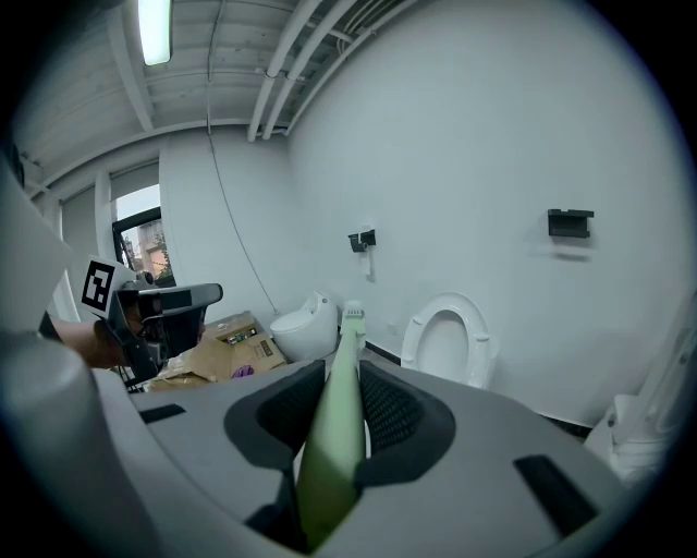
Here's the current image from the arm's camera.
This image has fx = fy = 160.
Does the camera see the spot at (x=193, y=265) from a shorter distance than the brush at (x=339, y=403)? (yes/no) no
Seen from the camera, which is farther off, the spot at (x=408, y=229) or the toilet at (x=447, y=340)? spot at (x=408, y=229)
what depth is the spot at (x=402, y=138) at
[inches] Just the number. 28.7
